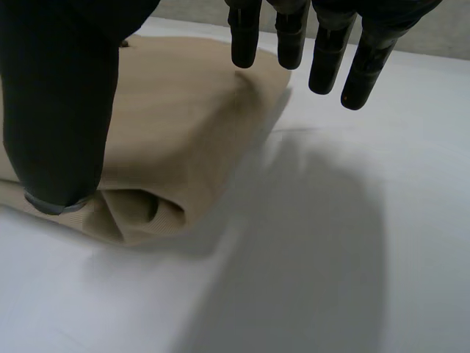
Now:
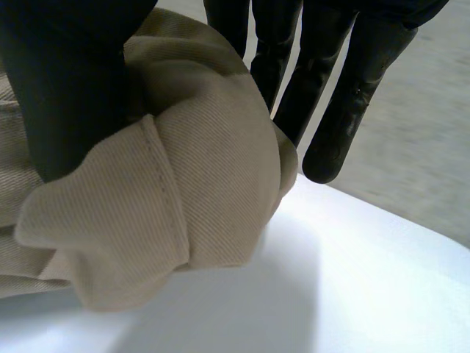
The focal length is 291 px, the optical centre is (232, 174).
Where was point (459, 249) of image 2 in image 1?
out of view
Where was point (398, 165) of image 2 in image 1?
out of view
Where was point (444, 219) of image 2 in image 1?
out of view
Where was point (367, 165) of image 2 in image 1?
out of view
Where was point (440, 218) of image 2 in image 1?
out of view
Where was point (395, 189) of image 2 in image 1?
out of view
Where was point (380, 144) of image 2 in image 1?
out of view
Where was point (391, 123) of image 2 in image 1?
out of view
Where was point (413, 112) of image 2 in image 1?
out of view
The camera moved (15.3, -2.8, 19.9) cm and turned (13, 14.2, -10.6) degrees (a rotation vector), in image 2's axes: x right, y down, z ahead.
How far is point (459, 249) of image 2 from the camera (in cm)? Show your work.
Match in image 1: out of view, so can't triangulate
Estimated depth ≈ 40.3 cm
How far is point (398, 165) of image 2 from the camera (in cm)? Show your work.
Match in image 1: out of view, so can't triangulate
Estimated depth ≈ 44.2 cm
